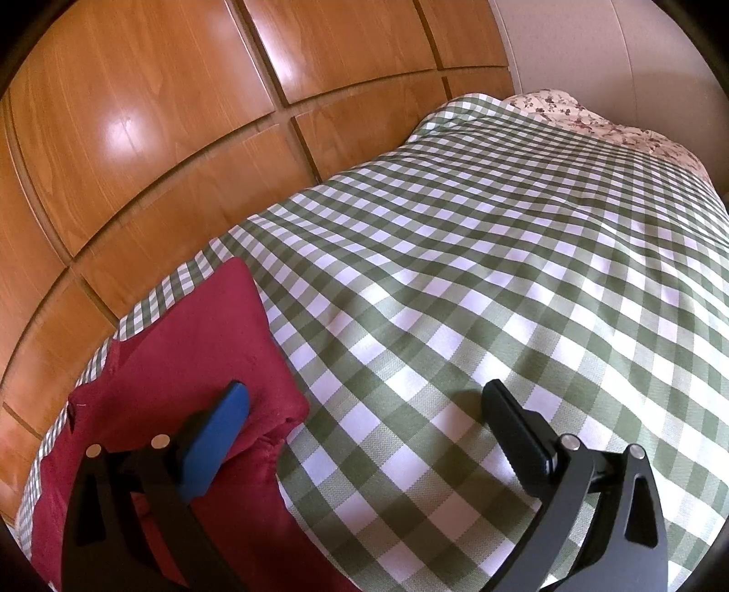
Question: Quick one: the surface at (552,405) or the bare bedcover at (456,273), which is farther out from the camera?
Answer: the bare bedcover at (456,273)

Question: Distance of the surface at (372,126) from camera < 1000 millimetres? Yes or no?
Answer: yes

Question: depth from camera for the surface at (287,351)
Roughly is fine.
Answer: about 166 millimetres

